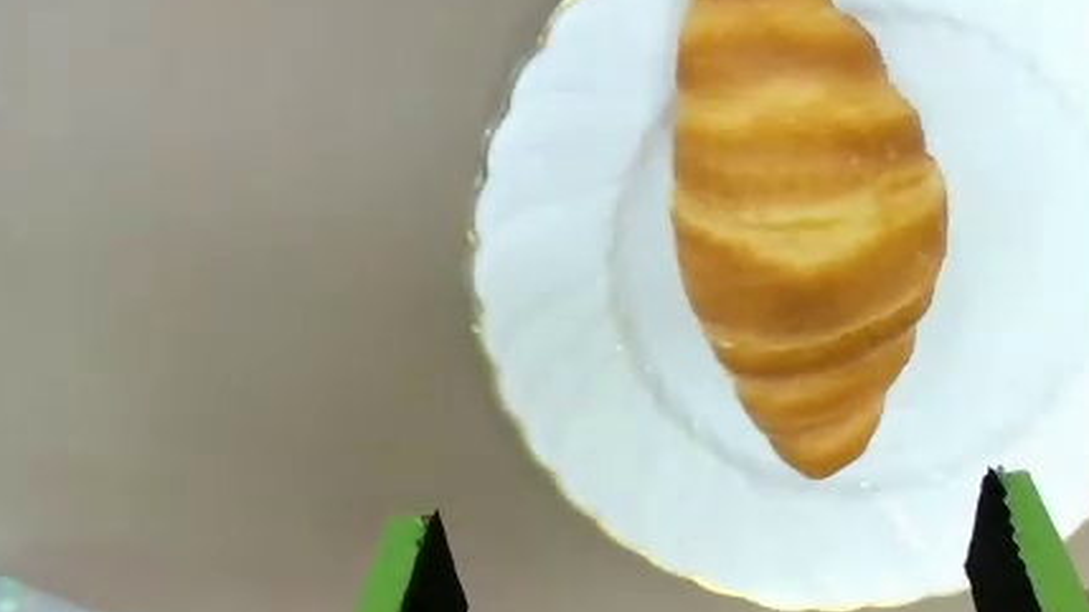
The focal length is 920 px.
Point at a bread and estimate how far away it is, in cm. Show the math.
Position in the image: (808, 199)
Opposite edges: (673, 210), (945, 210)
Apparent span = 945 - 673 = 272 px
Physical span ≈ 6.7 cm
Distance from the camera = focal length · physical span / apparent span = 920 · 6.7 / 272 = 22.7 cm
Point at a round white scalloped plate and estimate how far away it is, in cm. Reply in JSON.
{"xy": [1047, 62], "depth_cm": 22.5}
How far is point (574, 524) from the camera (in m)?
0.30
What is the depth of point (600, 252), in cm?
25.4
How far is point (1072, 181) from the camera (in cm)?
23.6
